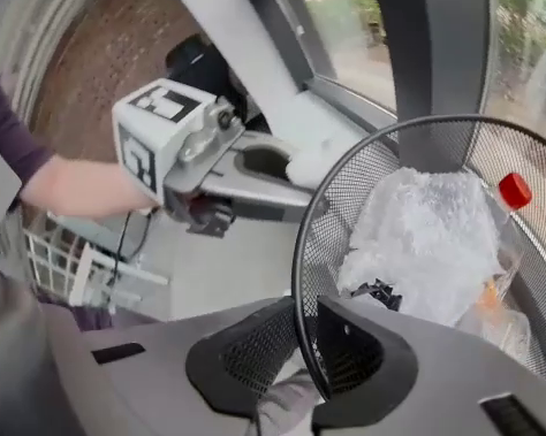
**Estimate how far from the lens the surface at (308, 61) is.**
The camera is 66 centimeters from the surface at (308, 61).

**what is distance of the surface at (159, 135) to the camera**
11 centimeters.

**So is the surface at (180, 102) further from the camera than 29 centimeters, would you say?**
no

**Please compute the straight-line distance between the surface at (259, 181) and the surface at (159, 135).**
My estimate is 8 centimeters.

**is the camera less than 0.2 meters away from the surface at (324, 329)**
yes

